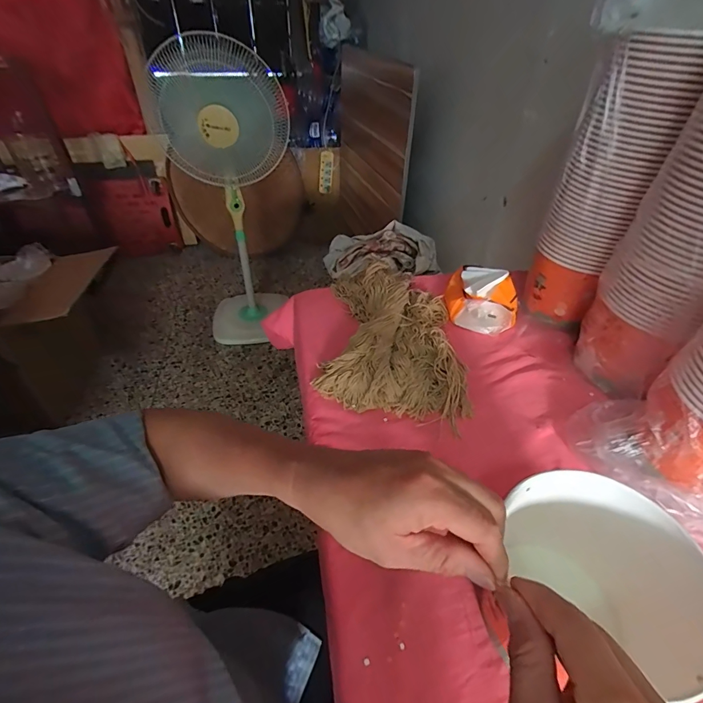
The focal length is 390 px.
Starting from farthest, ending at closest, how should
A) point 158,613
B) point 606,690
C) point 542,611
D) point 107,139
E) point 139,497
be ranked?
point 107,139, point 139,497, point 158,613, point 542,611, point 606,690

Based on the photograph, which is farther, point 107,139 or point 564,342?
point 107,139

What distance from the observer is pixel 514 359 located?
663 millimetres

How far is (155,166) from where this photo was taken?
7.077 ft

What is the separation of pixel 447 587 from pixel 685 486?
0.988 ft

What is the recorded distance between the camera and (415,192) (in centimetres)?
154.3

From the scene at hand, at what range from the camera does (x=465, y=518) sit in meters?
0.232

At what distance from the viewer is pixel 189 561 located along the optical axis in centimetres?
113.0

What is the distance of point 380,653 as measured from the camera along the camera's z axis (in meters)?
0.366

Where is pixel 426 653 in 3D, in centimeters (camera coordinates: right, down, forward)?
(7.1, 28.6, 36.7)

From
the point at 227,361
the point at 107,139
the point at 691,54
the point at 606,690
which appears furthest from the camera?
the point at 107,139

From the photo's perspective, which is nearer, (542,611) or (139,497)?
(542,611)

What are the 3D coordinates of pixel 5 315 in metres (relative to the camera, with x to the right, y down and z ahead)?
(-1.078, -0.111, 1.211)

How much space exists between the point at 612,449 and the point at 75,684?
571 millimetres

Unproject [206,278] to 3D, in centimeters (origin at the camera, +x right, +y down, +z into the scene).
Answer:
(-83.6, -41.9, 223.4)

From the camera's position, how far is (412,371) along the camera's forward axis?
589 mm

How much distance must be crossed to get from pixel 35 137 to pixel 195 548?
190.6cm

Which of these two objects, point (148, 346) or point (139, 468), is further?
point (148, 346)

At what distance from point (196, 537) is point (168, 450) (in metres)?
0.991

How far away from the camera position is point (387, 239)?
4.252 ft

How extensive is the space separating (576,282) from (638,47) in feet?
1.031

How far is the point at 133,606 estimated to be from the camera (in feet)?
0.920

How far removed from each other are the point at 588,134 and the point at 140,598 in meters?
0.748
